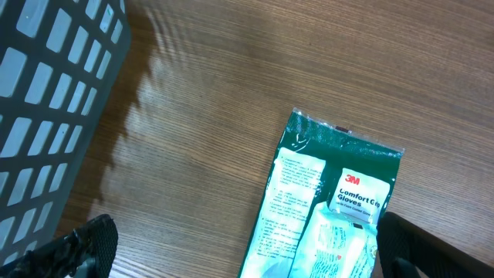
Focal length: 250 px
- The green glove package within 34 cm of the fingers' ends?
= Yes.
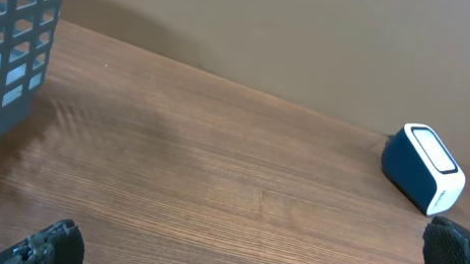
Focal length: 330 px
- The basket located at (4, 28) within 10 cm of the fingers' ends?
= No.
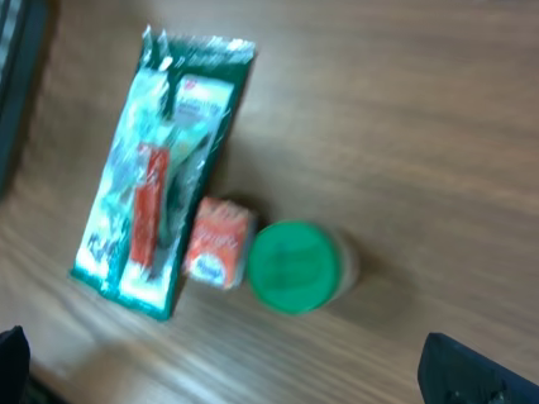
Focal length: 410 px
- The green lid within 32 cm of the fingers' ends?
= Yes.
